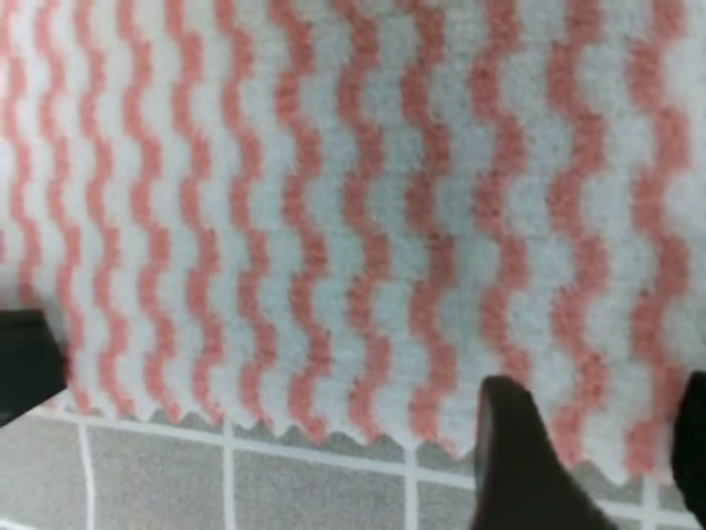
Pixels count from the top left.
Of the spot at pixel column 339, row 403 and the spot at pixel column 597, row 352, the one farther from the camera is the spot at pixel column 339, row 403.
By my estimate, the spot at pixel column 629, row 349 is 5.0 in from the camera.
The spot at pixel column 635, row 171 lies at a distance from the spot at pixel column 597, row 352 of about 1.4 in.
